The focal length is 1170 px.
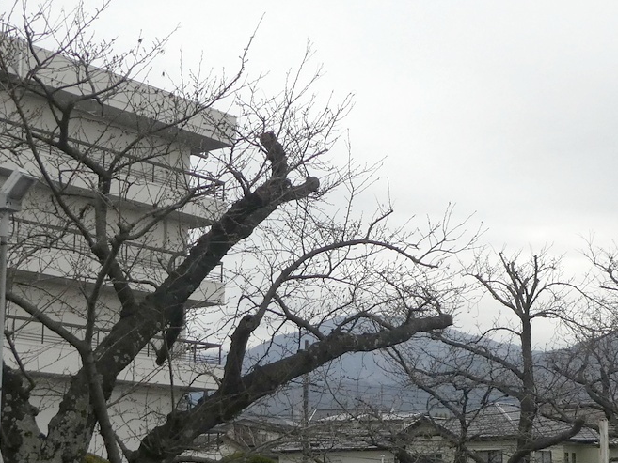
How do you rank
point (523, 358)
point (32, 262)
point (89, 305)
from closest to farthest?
point (89, 305) → point (523, 358) → point (32, 262)

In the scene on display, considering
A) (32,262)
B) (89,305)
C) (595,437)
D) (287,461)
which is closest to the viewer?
(89,305)

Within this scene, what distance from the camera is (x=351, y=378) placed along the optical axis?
59.9 ft

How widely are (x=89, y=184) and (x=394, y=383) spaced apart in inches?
357

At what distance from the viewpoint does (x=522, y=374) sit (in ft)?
64.2

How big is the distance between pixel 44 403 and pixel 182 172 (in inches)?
770

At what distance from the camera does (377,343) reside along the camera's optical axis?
14.4m

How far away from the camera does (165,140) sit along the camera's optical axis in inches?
586

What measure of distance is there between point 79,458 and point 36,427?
0.56 meters

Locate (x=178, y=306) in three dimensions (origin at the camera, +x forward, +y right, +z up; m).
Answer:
(13.24, -1.49, -0.85)

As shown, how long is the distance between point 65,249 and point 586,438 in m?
32.4

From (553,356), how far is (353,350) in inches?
347

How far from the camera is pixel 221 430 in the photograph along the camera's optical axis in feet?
51.2

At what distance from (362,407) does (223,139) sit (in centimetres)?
644

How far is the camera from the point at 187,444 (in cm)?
1322

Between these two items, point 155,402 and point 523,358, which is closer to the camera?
point 523,358

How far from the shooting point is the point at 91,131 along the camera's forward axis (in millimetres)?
28833

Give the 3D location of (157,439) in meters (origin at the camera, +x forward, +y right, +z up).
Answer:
(12.97, -1.69, -2.32)

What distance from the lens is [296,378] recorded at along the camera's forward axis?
14.4 m

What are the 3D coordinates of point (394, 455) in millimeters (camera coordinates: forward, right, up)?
(19943, 1461, -3826)

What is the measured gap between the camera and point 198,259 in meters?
13.2

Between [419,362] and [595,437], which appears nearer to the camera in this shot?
[419,362]

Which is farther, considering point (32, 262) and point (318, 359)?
point (32, 262)
